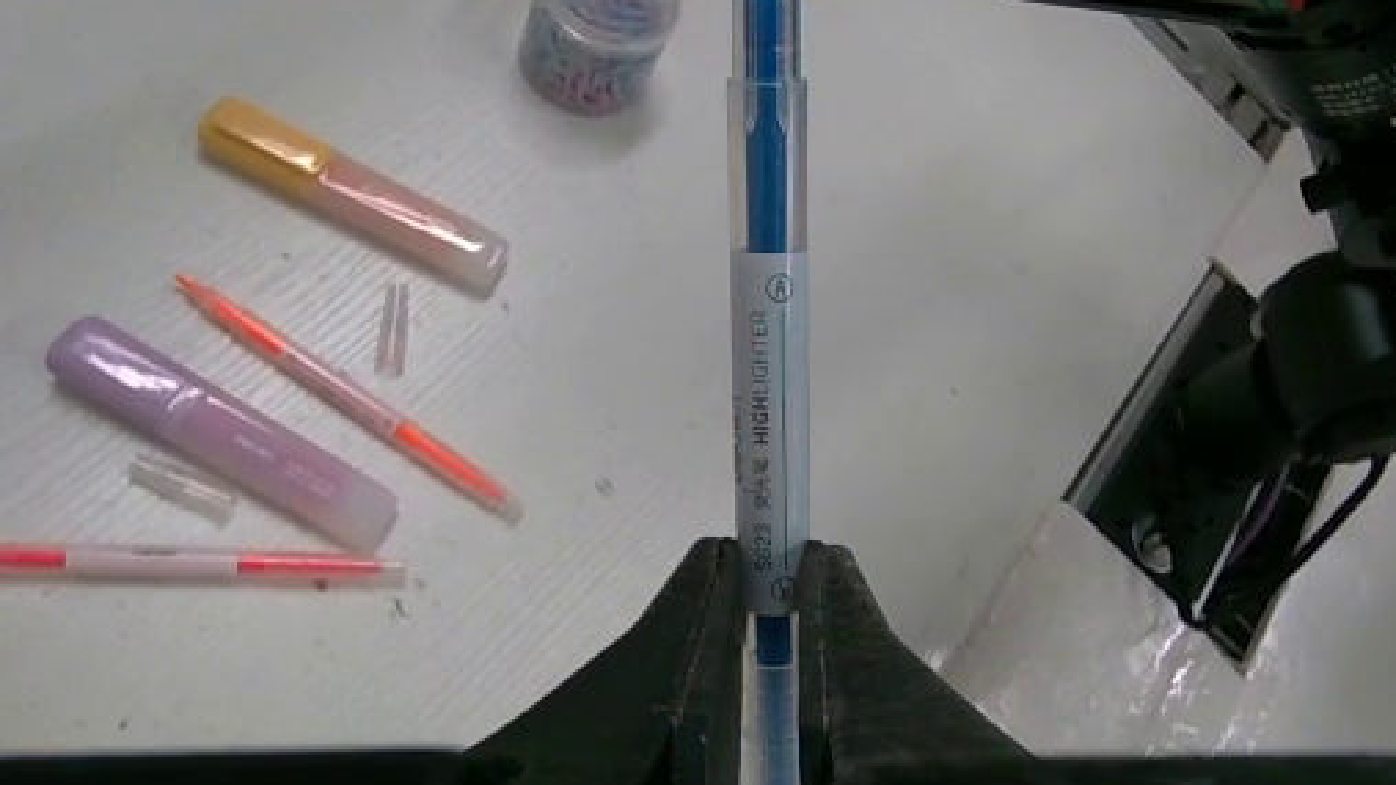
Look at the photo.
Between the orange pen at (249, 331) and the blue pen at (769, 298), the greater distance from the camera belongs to the orange pen.
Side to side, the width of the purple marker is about 24mm.
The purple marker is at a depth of 352mm.
